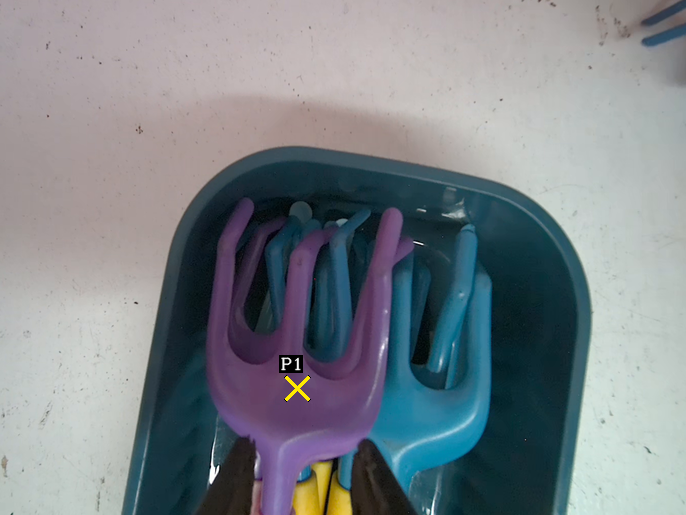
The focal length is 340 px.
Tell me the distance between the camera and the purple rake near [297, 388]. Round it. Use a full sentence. The camera depth at the purple rake near [297, 388] is 5 in.
